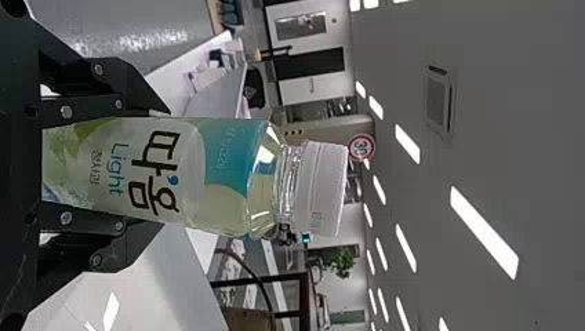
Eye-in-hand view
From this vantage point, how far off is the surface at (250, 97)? Estimated at 175 cm.
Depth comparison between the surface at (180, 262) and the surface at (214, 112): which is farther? The surface at (214, 112) is the farther one.
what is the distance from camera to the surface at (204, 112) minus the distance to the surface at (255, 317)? Roughly -78 cm.
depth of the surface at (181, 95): The camera is 95 cm from the surface at (181, 95).
